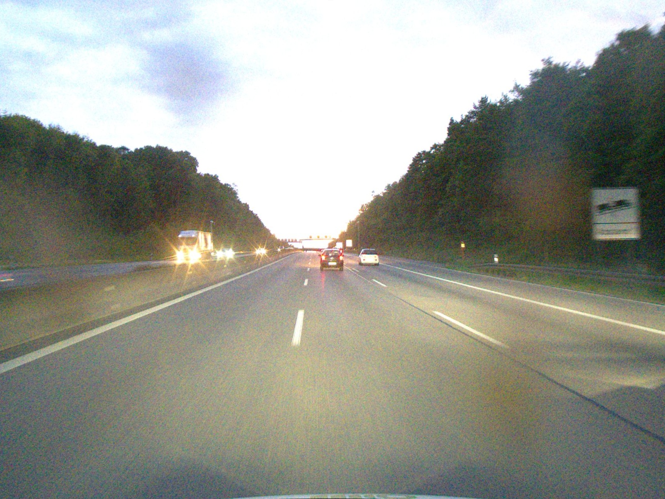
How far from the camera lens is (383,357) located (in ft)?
31.6

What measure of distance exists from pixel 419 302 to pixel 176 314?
7.69 m

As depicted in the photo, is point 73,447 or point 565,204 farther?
point 565,204

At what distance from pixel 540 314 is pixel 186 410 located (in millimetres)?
12074

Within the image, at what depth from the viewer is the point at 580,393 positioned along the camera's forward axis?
7.45m

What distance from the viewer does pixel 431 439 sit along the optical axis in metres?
5.50

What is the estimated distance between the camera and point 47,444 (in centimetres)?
520

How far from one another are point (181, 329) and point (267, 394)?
19.6 feet

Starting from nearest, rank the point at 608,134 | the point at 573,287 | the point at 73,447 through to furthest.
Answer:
1. the point at 73,447
2. the point at 573,287
3. the point at 608,134

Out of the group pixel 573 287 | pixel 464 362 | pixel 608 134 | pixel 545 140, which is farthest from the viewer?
pixel 545 140

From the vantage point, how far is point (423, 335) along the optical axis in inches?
483

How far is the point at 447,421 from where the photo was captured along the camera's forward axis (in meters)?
6.04

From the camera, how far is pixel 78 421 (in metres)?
5.90

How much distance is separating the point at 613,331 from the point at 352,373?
7.04 metres

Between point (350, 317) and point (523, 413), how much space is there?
9.01 metres

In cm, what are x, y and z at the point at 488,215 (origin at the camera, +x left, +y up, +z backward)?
(-1850, 379, -7942)

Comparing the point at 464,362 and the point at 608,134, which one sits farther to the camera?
the point at 608,134

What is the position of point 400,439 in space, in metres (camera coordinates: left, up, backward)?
(-0.56, -1.48, -5.49)

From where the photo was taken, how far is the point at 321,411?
633cm

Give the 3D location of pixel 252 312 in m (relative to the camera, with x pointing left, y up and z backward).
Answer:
(1.94, -1.45, -16.17)

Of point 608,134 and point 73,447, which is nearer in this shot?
point 73,447

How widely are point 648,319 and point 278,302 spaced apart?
9556 mm

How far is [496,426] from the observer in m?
5.99
